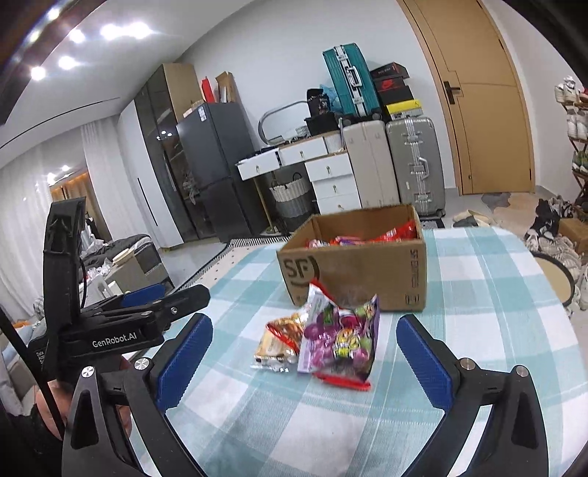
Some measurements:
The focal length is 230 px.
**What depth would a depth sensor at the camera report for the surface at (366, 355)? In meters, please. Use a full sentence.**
In camera coordinates, the surface at (366, 355) has a depth of 0.21 metres.

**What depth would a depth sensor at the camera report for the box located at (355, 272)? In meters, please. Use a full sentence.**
In camera coordinates, the box located at (355, 272) has a depth of 0.30 metres.

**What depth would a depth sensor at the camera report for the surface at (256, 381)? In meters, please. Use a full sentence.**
In camera coordinates, the surface at (256, 381) has a depth of 0.28 metres.

